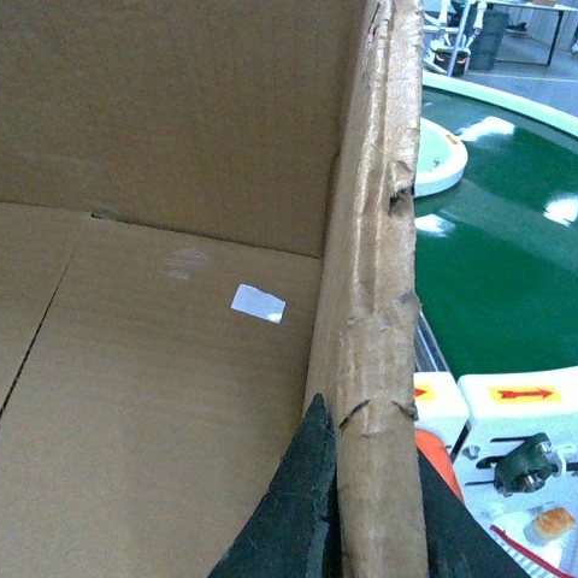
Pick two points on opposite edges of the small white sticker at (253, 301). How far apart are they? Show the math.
Real span ≈ 3.1 cm
Edge pixels: (235, 295), (283, 311)
Span in pixels = √((283 - 235)² + (311 - 295)²) = 51 px
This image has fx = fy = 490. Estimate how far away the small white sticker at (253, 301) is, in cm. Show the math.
Depth = focal length × real span / span in pixels = 490 × 3.1 / 51 = 29.8 cm
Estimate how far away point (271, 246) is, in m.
0.307
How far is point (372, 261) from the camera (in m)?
0.083
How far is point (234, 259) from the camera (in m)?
0.304
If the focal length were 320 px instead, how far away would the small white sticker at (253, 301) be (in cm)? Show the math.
Depth = focal length × real span / span in pixels = 320 × 3.1 / 51 = 19.5 cm
